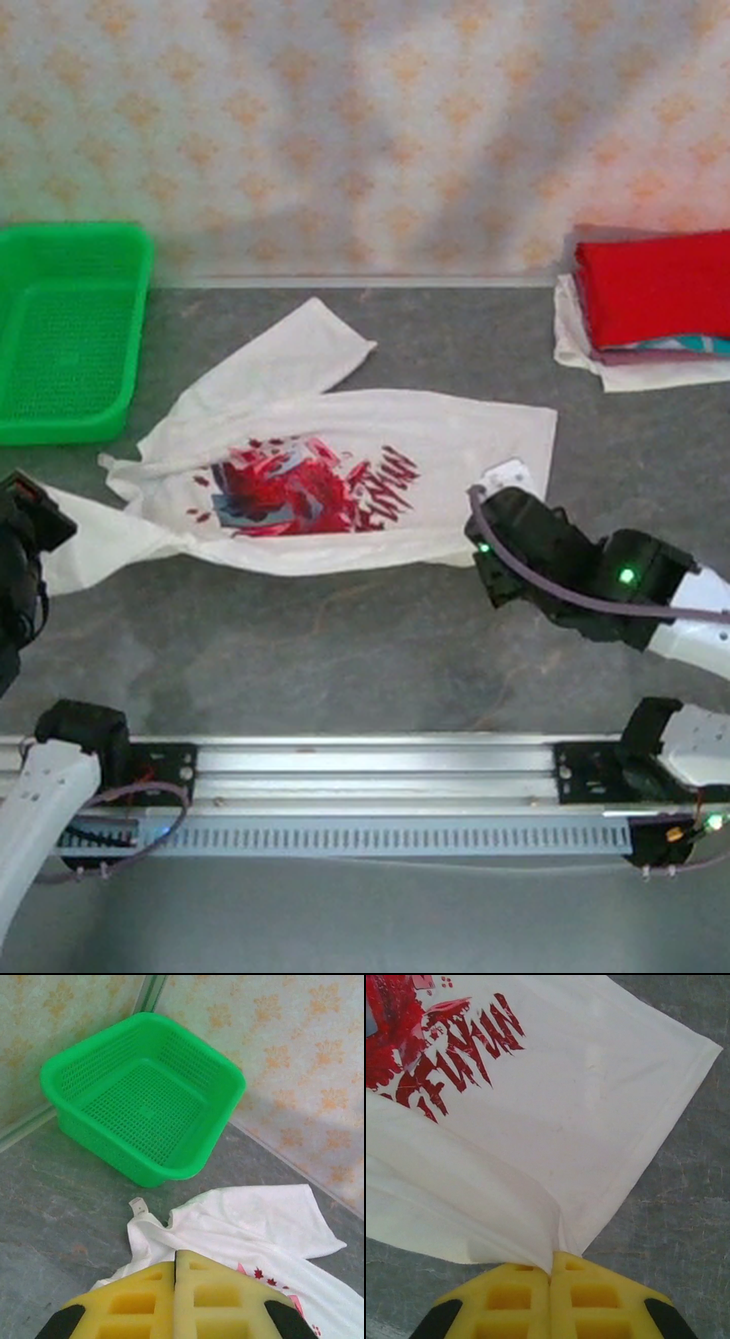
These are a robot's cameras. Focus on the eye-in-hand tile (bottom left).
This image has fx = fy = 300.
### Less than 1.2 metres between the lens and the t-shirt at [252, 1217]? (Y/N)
Y.

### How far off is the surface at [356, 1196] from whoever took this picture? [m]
Around 0.708 metres.

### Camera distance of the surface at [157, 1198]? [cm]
47.6 centimetres.

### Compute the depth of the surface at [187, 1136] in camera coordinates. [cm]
Somewhere near 58.2 centimetres.

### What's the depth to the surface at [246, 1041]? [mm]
Somewhere near 611 millimetres.

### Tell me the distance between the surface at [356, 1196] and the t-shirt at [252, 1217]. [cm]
Just about 33.4 centimetres.

